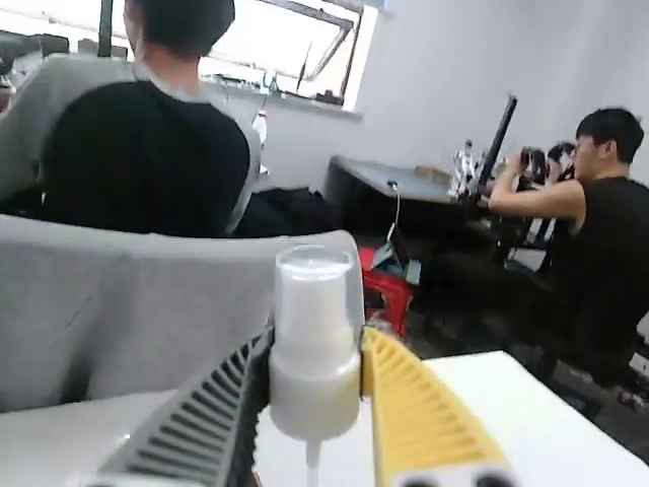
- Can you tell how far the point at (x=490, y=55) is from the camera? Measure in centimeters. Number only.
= 263
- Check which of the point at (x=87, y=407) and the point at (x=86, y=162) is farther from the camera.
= point at (x=86, y=162)
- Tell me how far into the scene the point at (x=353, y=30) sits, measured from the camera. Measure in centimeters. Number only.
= 228
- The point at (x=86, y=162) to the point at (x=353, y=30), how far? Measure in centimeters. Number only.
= 193
